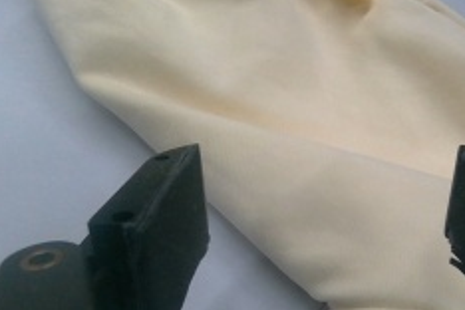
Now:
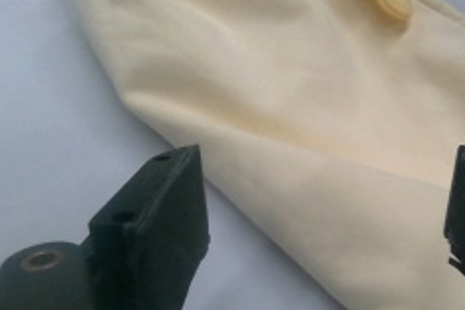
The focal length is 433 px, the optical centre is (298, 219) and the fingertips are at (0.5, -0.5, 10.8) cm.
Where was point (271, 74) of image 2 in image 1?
[227, 54]
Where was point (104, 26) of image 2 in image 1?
[58, 8]
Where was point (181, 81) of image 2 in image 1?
[134, 61]
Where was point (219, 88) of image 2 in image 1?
[173, 68]
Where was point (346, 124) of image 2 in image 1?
[306, 104]
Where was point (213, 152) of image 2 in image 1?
[166, 132]
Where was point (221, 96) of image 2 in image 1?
[175, 76]
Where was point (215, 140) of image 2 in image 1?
[169, 120]
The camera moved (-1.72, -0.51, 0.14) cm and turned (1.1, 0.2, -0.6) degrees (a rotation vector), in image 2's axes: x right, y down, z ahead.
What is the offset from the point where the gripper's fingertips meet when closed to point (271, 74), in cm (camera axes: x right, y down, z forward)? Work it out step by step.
Match in image 1: (227, 54)
Lens distortion: small
With the camera's turn undone = (227, 54) rotated by (-1.1, -0.2, 0.6) degrees = (228, 63)
Parallax in x = 228 − 271 = -43 px
Pixels from centre = 228 − 298 = -70 px
Depth = (focal length × move right − pixels from centre × move ahead) ÷ parallax = (433 × (-1.72) − (-70) × 0.14) ÷ (-43) = (-744.76 − (-9.8)) ÷ (-43) = -734.96 ÷ (-43) = 17.1 cm
Right of the camera = (x − centre x) × depth ÷ focal length = (271 − 298) × 17.1 ÷ 433 = -1.1 cm
Down from the camera = (y − centre y) × depth ÷ focal length = (74 − 219) × 17.1 ÷ 433 = -5.7 cm
Offset = (right, down, depth) − fingertips = (-1.1, -5.7, 17.1) − (0.5, -0.5, 10.8) = (-1.6, -5.2, 6.3) cm
Would the fingertips close on that exact spot? no
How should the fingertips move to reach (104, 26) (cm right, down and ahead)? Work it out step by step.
Match in image 1: (58, 8)
Lens distortion: small
With the camera's turn undone = (58, 8) rotated by (-1.1, -0.2, 0.6) degrees = (60, 15)
Parallax in x = 60 − 104 = -44 px
Pixels from centre = 60 − 298 = -238 px
Depth = (focal length × move right − pixels from centre × move ahead) ÷ parallax = (433 × (-1.72) − (-238) × 0.14) ÷ (-44) = (-744.76 − (-33.32)) ÷ (-44) = -711.44 ÷ (-44) = 16.2 cm
Right of the camera = (x − centre x) × depth ÷ focal length = (104 − 298) × 16.2 ÷ 433 = -7.3 cm
Down from the camera = (y − centre y) × depth ÷ focal length = (26 − 219) × 16.2 ÷ 433 = -7.2 cm
Offset = (right, down, depth) − fingertips = (-7.3, -7.2, 16.2) − (0.5, -0.5, 10.8) = (-7.8, -6.7, 5.4) cm
Would the fingertips close on that exact spot? no
